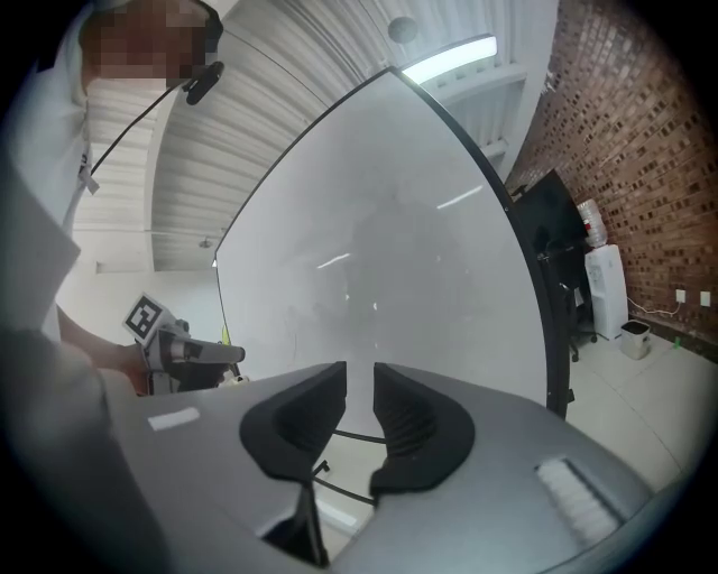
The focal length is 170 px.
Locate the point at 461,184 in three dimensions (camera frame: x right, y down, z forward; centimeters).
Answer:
(16.4, -14.9, 22.6)

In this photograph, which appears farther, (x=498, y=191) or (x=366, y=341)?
(x=366, y=341)

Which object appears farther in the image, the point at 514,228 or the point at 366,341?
the point at 366,341

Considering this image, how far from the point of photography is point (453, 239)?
0.24 m

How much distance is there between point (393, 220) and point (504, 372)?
1.037 feet

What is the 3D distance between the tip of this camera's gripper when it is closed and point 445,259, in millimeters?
216

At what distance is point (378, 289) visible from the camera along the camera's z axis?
0.31m

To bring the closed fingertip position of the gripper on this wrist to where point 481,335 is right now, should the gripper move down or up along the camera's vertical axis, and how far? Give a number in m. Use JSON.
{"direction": "down", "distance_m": 0.036}

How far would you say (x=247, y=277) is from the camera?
58.5cm

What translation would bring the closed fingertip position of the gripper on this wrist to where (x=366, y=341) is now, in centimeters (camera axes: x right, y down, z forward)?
(2.2, 7.4, 21.8)

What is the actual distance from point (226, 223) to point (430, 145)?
290.3cm

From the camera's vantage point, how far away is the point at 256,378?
61.9 cm

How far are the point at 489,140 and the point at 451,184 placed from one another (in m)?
3.31

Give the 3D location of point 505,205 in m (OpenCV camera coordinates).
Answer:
(0.219, -0.108, 0.195)

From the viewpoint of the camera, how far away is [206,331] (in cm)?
235.3

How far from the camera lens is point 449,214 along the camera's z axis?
24.0 centimetres

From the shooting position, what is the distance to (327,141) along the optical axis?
0.36m

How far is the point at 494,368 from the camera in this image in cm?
20.5

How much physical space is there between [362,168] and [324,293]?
0.28 m

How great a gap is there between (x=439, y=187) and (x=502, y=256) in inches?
5.75

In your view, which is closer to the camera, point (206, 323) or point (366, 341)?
point (366, 341)

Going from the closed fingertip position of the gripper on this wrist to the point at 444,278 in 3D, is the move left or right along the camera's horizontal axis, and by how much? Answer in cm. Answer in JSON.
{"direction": "right", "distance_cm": 14.2}

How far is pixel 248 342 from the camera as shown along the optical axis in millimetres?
620

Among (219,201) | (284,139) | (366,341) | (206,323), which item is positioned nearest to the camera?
(366,341)

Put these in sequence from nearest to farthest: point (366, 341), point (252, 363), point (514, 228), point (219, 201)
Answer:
point (514, 228), point (366, 341), point (252, 363), point (219, 201)

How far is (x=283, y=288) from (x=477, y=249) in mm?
465

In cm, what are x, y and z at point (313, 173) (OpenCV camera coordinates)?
(-11.7, -27.0, 38.9)
